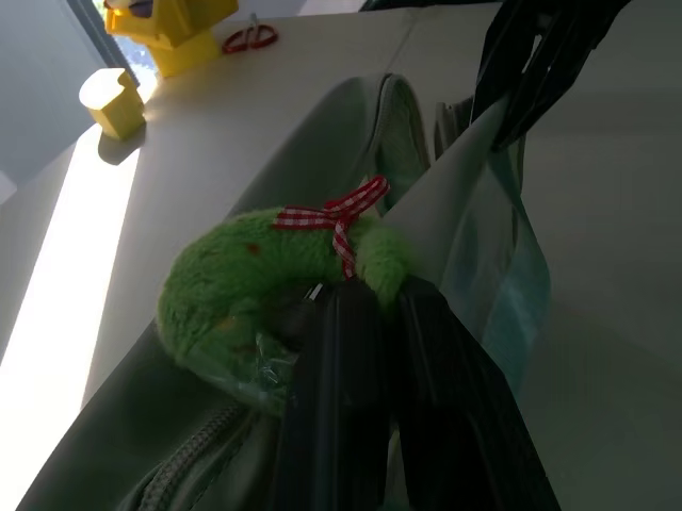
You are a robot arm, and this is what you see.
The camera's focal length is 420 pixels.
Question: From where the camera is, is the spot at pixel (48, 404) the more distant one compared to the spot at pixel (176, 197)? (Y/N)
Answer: N.

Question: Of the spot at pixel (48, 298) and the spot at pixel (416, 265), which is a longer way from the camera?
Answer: spot at pixel (48, 298)

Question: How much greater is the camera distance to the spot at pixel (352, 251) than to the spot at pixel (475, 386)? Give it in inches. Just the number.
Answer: 1.2

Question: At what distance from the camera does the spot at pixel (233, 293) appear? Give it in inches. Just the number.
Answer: 3.7

